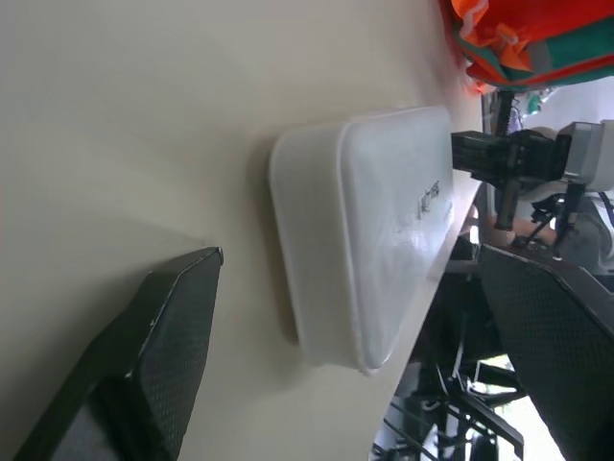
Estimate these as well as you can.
What's the distance from my viewpoint to the spot at (124, 239)? Approx. 8.3 centimetres.
depth of the spot at (422, 213) Approx. 17.1 centimetres.
How far does the camera sit from the spot at (314, 330)? Approx. 11.9 centimetres.
Estimate the distance from the camera to the spot at (521, 362). Approx. 8.0 centimetres.
